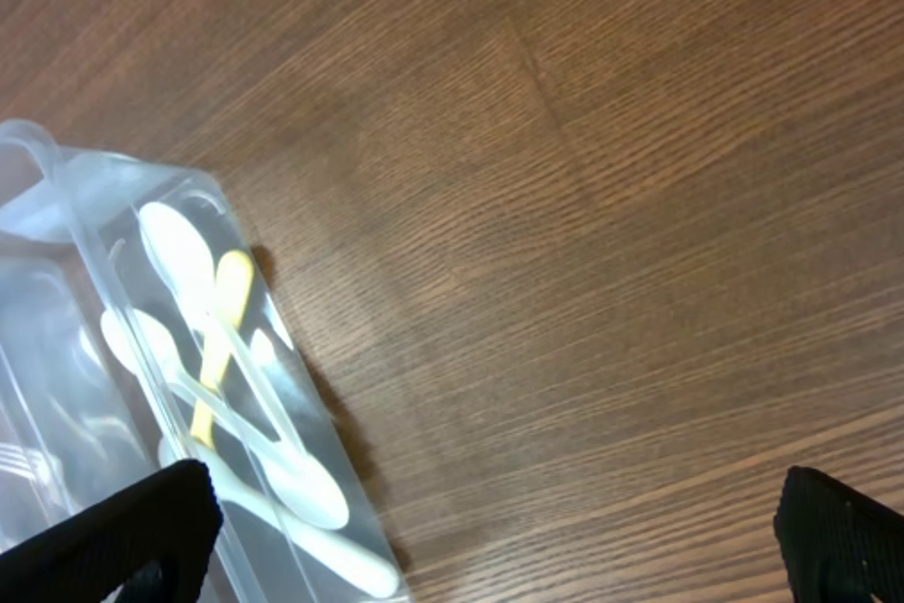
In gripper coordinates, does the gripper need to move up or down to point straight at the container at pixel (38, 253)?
Down.
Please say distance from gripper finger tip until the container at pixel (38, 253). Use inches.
About 15.4 in.
